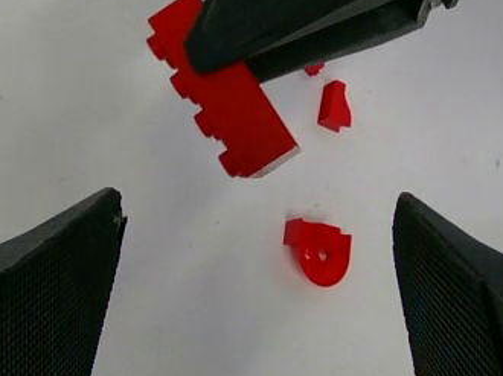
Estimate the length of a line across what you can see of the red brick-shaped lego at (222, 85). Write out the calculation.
Real size ~ 2.1 cm
Edge pixels: (195, 103), (249, 68)
Size in the image = sqrt((249 - 195)**2 + (103 - 68)**2) = 64 px
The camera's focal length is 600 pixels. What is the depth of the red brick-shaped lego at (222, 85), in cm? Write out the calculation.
Depth = focal length * real size / size in the image = 600 * 2.1 / 64 = 19.7 cm
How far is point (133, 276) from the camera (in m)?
0.336
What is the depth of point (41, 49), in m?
0.344
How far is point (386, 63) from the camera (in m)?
0.479
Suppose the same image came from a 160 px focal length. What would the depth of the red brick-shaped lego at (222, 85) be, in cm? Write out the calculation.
Depth = focal length * real size / size in the image = 160 * 2.1 / 64 = 5.2 cm
